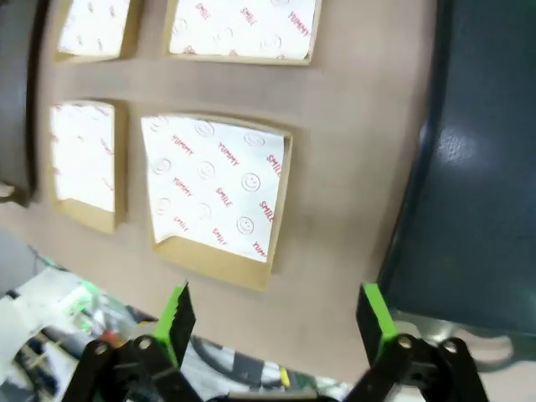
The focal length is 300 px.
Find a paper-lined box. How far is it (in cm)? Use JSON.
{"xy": [219, 197], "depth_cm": 28.9}
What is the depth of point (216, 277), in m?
0.290
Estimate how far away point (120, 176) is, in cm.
30.6
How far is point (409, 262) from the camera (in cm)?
24.7
